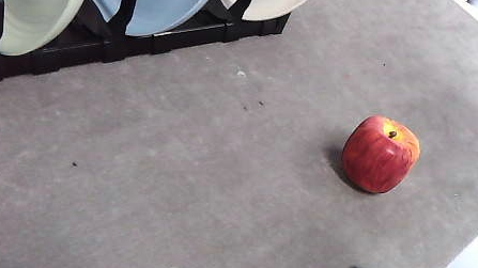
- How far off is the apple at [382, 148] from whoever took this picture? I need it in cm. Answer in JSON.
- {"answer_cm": 46.8}
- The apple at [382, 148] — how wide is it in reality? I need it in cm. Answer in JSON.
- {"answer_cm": 6.8}
